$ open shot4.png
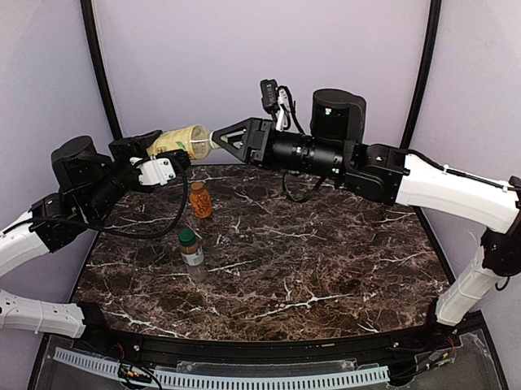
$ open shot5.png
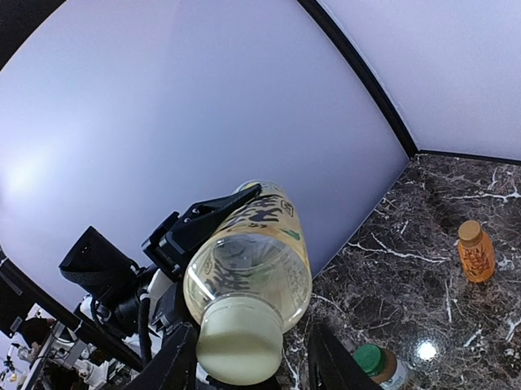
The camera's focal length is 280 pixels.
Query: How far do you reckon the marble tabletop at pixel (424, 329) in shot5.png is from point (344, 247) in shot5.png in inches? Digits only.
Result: 13.0
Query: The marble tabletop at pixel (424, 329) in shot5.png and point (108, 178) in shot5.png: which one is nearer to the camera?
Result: marble tabletop at pixel (424, 329) in shot5.png
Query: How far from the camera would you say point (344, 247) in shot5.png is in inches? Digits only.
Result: 27.3
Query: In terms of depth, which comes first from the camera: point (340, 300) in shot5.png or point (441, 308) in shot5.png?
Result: point (441, 308) in shot5.png
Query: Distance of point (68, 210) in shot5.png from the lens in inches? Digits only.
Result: 20.9
